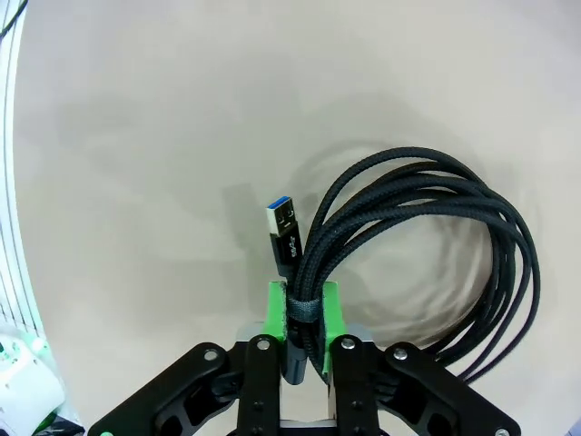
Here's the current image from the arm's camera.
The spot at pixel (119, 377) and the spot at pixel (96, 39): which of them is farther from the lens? The spot at pixel (119, 377) is the more distant one.
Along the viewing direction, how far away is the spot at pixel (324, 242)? It's about 0.122 m away.
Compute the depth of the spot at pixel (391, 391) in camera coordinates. Close to 0.095 m.
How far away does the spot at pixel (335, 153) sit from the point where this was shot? I'd say 0.148 m.
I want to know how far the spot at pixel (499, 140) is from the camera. 0.141 m, roughly.
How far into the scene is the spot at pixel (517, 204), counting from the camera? About 0.151 m from the camera.
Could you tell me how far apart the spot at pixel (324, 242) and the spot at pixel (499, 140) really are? Estimated: 0.109 m.
